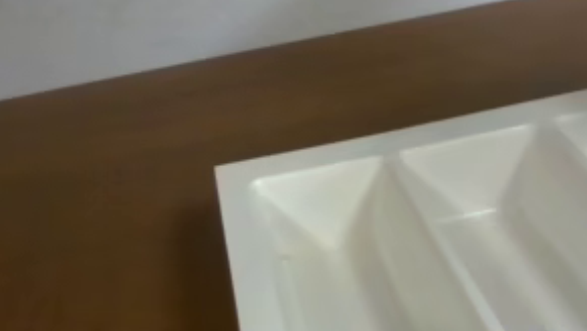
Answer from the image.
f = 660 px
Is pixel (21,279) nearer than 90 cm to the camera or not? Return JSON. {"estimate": true}
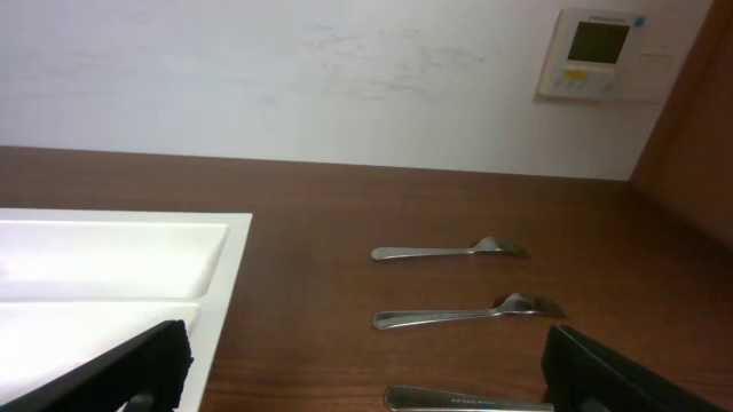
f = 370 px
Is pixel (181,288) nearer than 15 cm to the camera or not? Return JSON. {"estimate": false}
